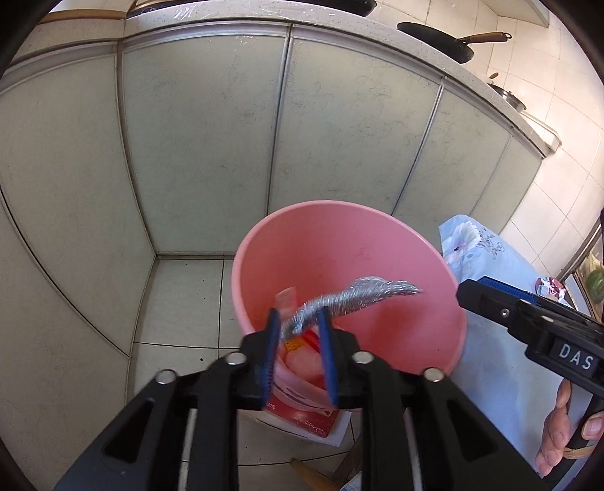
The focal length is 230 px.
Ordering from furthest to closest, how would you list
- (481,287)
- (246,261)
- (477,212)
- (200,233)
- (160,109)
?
(477,212)
(200,233)
(160,109)
(246,261)
(481,287)

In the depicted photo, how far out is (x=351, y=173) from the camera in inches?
23.19

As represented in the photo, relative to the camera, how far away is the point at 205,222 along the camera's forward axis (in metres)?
0.637

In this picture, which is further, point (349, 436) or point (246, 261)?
point (349, 436)

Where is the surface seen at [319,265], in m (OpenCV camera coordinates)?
(0.026, 0.013, 0.320)

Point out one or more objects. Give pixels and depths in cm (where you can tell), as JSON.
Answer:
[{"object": "cabinet doors", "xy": [204, 151], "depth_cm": 48.1}, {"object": "pink bucket", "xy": [351, 242], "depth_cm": 30.1}, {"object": "silver foil strip", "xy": [355, 295]}]

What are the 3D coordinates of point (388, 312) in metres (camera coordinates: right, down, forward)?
(0.120, 0.077, 0.296)

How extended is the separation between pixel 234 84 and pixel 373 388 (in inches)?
21.07

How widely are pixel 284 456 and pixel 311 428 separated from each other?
0.860 feet

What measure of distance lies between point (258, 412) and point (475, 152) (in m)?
0.907

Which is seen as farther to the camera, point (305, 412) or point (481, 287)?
point (305, 412)

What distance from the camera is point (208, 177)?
53.5cm

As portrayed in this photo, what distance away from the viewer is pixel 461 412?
4.6 centimetres

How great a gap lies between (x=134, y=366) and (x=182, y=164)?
560mm

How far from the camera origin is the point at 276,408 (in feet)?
0.987

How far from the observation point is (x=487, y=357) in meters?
0.161

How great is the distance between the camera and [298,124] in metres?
0.472

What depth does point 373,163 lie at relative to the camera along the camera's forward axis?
1.867 feet
